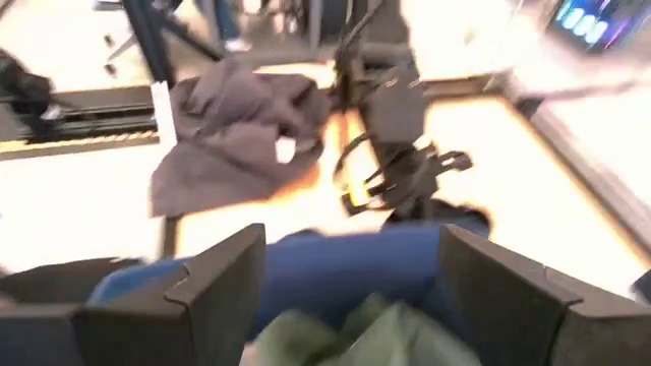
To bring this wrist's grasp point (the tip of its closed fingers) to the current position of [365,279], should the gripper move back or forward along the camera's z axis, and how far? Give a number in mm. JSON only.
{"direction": "forward", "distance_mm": 159}

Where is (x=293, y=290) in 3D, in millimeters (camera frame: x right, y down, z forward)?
(-25, 84, 261)

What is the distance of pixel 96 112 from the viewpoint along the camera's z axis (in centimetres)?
65.7

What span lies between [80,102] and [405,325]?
29.78 inches

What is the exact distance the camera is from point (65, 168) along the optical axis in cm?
57.8

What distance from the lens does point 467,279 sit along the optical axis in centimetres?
8.9

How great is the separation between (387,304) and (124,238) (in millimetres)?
414

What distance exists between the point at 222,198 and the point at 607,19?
3401 mm

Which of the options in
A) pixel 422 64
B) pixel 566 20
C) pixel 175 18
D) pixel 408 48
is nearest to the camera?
pixel 408 48

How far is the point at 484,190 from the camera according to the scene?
59.1 cm

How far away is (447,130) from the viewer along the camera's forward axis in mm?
689

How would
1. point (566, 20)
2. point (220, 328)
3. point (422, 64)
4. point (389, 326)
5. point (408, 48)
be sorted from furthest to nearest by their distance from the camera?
point (566, 20) → point (422, 64) → point (408, 48) → point (389, 326) → point (220, 328)

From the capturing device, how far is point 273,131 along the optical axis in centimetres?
53.7

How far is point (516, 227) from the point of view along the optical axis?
54.3 cm

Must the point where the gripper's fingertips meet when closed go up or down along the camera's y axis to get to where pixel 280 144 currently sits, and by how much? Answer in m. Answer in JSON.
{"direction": "up", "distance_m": 0.084}

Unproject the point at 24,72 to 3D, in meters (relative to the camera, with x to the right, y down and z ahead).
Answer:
(-0.511, -0.189, 0.560)

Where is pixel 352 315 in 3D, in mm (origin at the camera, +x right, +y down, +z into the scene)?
(25, 120, 300)

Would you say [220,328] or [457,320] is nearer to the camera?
[220,328]

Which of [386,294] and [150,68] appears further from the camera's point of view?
[150,68]

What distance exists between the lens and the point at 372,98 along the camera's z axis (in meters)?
0.324

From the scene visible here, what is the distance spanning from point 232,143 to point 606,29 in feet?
11.058

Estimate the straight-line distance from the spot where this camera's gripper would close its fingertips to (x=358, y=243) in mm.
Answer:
128

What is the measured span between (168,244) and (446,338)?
0.415 metres

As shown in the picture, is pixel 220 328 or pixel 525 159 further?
pixel 525 159

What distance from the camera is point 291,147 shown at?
570mm

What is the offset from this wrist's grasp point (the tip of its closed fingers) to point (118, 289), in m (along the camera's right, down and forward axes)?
(-0.145, 0.050, 0.105)

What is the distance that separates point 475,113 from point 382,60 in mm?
432
